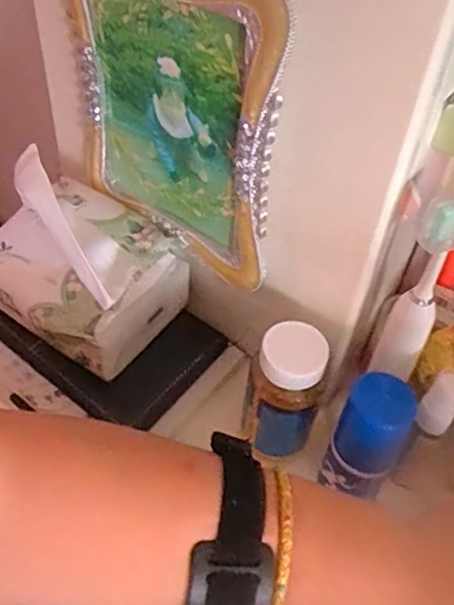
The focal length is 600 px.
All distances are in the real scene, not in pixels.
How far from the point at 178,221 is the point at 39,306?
104mm

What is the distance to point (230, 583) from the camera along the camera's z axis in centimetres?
26.2

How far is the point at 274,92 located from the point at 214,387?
23.4 cm

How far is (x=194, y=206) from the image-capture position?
0.38m

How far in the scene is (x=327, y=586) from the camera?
0.911 ft

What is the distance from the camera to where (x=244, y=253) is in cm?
36.8

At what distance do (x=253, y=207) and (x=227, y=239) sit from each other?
0.148 feet

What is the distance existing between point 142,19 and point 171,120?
58 mm

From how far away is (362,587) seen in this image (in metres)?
0.28

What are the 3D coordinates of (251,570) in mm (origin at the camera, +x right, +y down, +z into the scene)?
(10, 111, 263)

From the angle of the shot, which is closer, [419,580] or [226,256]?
[419,580]

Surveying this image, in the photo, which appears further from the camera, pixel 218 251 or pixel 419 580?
pixel 218 251

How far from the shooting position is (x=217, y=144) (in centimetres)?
33.0

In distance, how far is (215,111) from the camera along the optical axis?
1.033 ft

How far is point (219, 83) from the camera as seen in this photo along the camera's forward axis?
30.0 centimetres

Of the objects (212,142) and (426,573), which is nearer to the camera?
(426,573)

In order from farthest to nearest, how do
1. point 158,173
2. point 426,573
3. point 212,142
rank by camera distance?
point 158,173 → point 212,142 → point 426,573

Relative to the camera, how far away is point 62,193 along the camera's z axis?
1.351ft

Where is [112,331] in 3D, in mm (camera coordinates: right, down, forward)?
(-70, 17, 369)

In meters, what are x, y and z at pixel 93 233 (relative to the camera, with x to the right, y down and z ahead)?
(-0.087, -0.045, 0.388)

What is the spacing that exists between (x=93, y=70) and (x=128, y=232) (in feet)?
0.34

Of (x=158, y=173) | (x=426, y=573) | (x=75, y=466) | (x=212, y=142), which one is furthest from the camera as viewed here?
(x=158, y=173)

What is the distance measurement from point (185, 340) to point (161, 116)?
178mm
